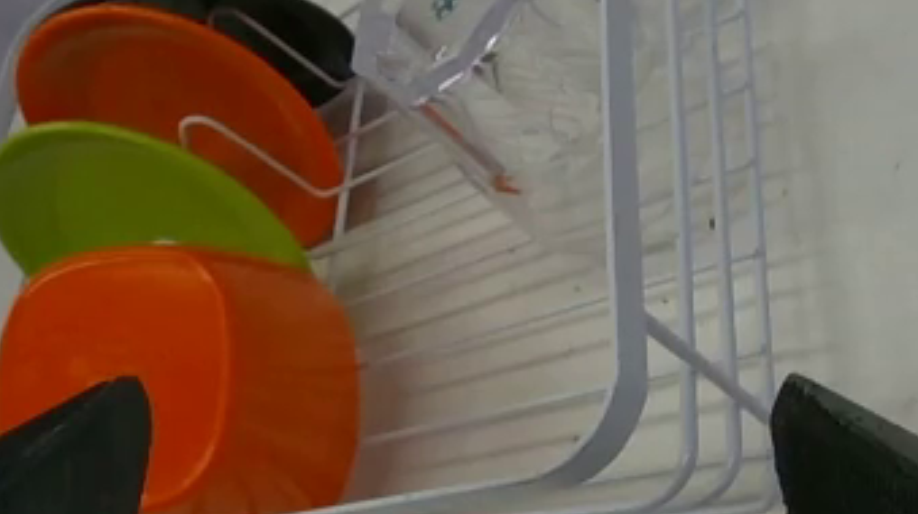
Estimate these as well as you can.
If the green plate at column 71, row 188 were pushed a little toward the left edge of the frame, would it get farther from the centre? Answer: yes
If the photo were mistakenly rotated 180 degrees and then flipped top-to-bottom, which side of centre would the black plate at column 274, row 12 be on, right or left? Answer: right
